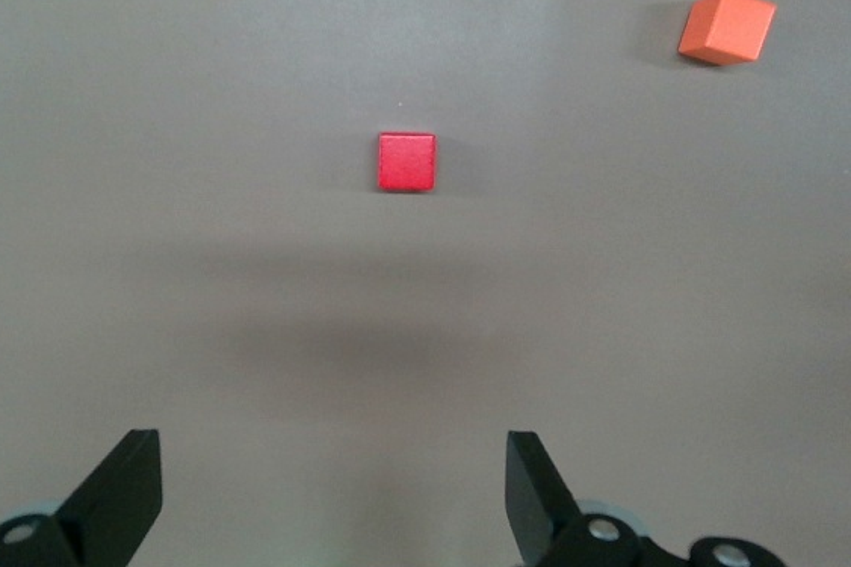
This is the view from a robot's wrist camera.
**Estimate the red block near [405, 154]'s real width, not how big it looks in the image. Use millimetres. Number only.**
50

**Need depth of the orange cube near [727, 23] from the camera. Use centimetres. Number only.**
50.2

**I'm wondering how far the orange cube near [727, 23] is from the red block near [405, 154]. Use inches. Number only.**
11.8

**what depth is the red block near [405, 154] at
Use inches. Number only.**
20.6

